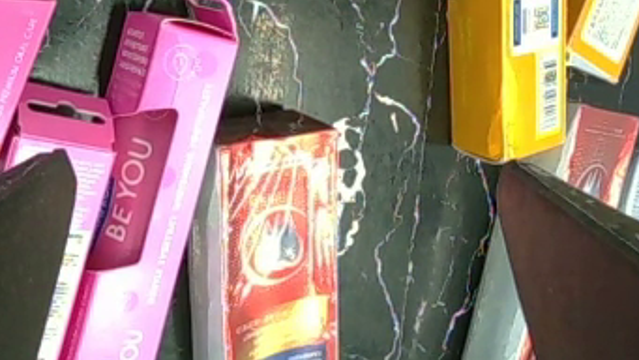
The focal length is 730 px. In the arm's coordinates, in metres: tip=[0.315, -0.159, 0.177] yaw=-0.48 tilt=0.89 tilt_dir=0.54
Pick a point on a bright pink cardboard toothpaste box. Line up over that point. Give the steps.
Bright pink cardboard toothpaste box: at (57, 120)
Where the gripper would land: (66, 77)
Error right in the picture ≈ -0.011 m
Error up in the picture ≈ -0.012 m
Picture right, in the arm's axes = (cos(yaw), sin(yaw)) = (cos(-0.48), sin(-0.48)) = (0.887, -0.462)
Picture up, in the arm's axes = (-sin(yaw), cos(yaw)) = (0.462, 0.887)
Move = error right × picture right + error up × picture up = -0.011 × (0.887, -0.462) + (-0.012) × (0.462, 0.887) = (-0.015, -0.006) m
Target = tip + move = (0.315, -0.159) + (-0.015, -0.006) = (0.300, -0.165) m
Distance to move = √((-0.015)² + (-0.006)²) = 0.016 m
Already lined up (within 0.02 m)? 0.016 < 0.02, so yes
